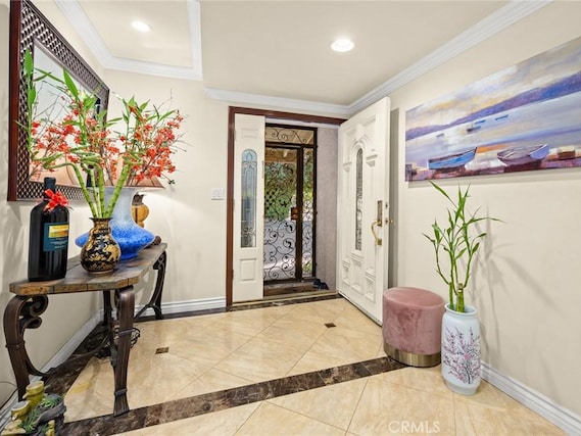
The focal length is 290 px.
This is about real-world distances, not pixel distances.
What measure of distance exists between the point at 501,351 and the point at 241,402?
5.32 feet

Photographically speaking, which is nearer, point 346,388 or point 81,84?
point 346,388

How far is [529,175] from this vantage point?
1569 millimetres

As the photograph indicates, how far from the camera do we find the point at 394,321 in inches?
81.2

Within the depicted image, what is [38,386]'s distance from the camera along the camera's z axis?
1334 mm

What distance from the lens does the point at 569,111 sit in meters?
1.37

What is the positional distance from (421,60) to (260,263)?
99.7 inches

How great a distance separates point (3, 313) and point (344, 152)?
3.08 m

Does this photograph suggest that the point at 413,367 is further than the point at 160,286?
No

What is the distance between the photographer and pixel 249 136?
10.7ft

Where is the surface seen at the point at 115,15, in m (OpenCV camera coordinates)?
(-1.27, -1.47, 2.14)

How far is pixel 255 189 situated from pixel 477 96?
225cm

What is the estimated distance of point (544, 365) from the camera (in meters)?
1.51

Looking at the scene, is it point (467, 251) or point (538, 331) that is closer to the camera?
point (538, 331)

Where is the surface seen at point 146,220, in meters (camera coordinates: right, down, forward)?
(-1.45, 0.02, 2.96)

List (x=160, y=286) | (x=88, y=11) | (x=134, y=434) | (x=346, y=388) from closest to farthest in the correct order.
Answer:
1. (x=134, y=434)
2. (x=346, y=388)
3. (x=88, y=11)
4. (x=160, y=286)

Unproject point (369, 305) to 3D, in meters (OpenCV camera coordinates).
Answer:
(0.79, 0.88, 2.83)

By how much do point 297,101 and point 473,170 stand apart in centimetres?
210

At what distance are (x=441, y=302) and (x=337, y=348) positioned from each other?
2.84 feet

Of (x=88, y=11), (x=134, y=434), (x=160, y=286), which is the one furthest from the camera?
(x=160, y=286)

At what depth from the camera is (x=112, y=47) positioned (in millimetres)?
2587

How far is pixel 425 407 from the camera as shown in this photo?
5.20ft

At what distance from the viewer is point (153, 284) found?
9.99 feet
